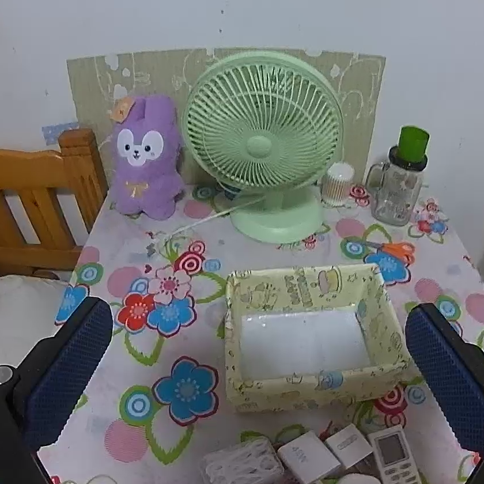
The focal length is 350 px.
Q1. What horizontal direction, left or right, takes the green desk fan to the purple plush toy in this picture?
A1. left

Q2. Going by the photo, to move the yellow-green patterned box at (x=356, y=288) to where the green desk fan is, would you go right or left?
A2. left

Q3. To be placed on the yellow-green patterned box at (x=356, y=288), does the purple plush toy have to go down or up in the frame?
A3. down

